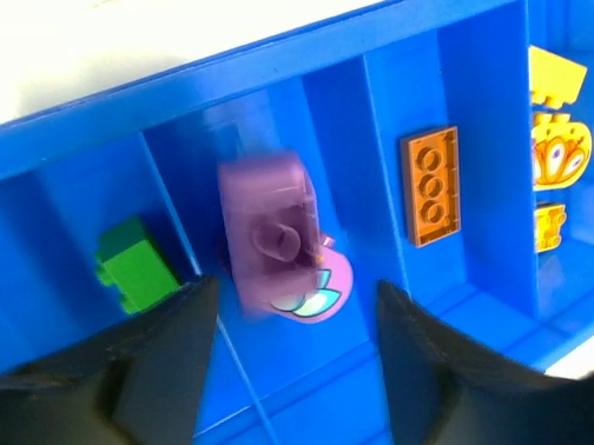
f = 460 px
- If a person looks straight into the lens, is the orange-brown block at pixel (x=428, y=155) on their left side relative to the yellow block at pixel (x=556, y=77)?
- no
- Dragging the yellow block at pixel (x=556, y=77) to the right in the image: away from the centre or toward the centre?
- away from the centre
